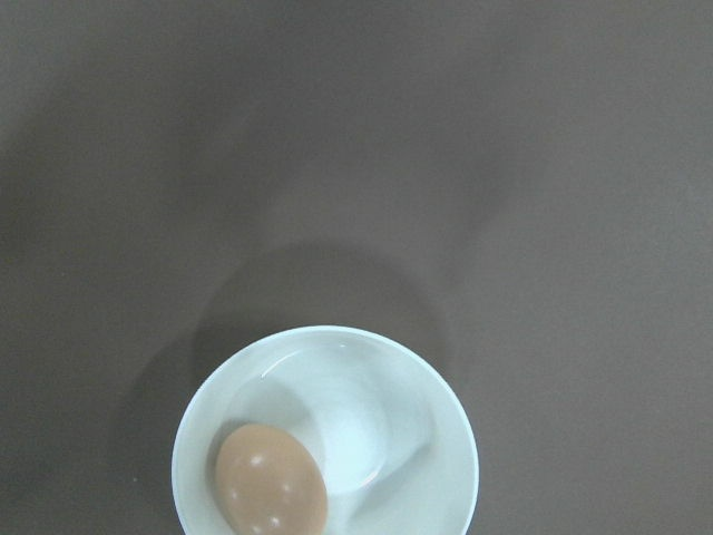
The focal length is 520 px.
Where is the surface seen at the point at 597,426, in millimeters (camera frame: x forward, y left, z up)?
(253, -118, -76)

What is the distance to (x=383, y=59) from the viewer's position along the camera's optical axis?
0.795 feet

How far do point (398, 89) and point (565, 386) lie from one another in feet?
0.536

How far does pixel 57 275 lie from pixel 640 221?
279 millimetres

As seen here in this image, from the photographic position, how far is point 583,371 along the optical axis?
0.826 ft

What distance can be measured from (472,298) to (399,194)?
6.1 centimetres

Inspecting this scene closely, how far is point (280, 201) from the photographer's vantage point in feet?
0.804

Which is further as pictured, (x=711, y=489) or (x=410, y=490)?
(x=711, y=489)

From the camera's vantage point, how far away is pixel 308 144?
0.244m

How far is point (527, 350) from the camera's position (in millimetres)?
251

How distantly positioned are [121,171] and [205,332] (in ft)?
0.280

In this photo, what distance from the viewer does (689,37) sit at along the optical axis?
0.244m

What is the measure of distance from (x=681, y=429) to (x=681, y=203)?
11.1 cm

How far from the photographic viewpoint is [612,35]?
0.798 feet

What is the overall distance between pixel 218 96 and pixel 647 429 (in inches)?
10.30

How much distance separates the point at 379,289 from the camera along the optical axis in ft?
0.814

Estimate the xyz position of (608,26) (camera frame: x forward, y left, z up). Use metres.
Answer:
(0.243, -0.118, 0.115)

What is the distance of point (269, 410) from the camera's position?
9.64 inches

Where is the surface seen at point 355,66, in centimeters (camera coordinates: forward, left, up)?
(24.2, 0.1, 9.5)
